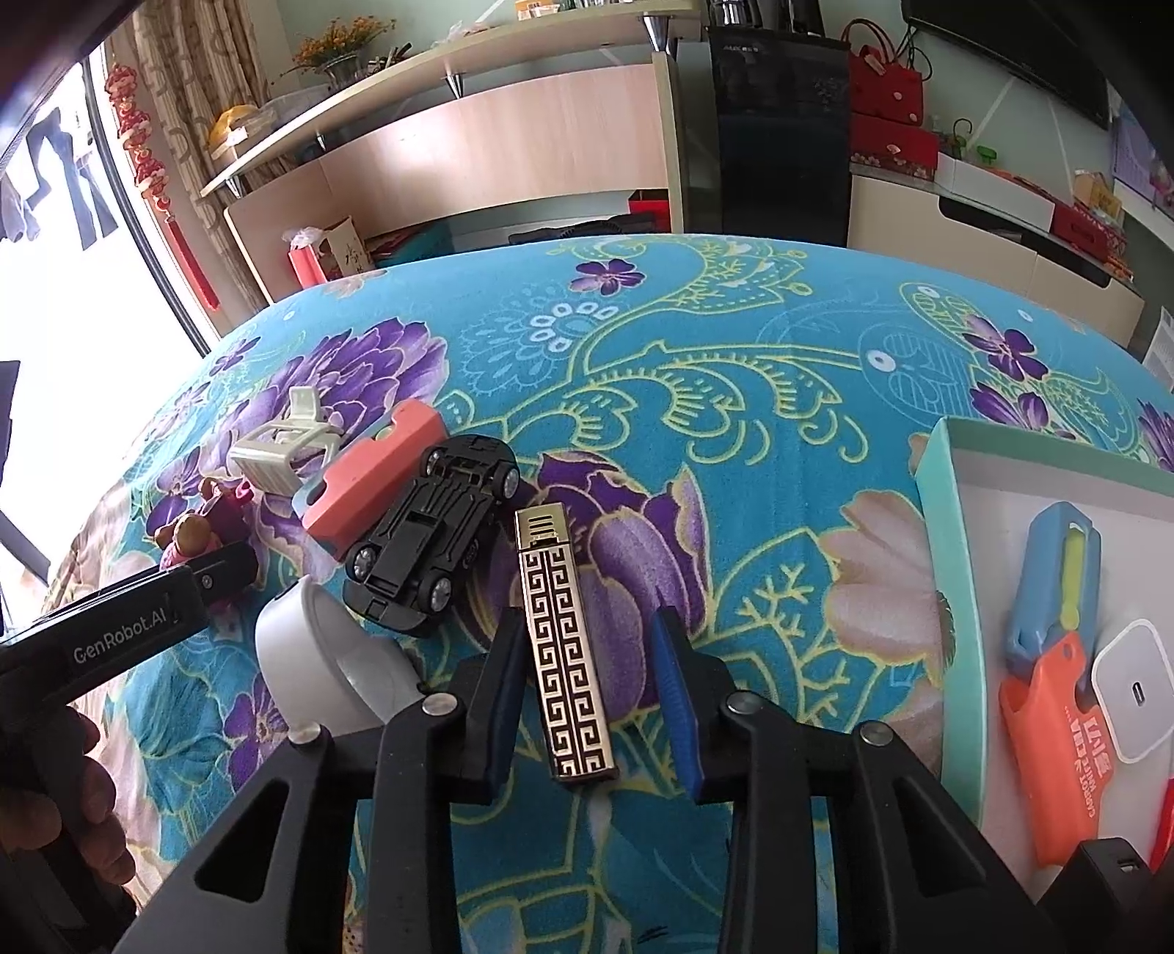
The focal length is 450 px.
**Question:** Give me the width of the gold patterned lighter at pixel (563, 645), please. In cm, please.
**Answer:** 1.4 centimeters.

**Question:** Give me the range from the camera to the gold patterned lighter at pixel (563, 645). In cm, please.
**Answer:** 10.7 centimeters.

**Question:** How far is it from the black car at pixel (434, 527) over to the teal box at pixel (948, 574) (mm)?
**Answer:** 154 millimeters.

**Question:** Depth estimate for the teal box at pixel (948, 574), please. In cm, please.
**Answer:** 9.8 centimeters.

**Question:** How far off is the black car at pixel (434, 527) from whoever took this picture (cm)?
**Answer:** 12.8 centimeters.

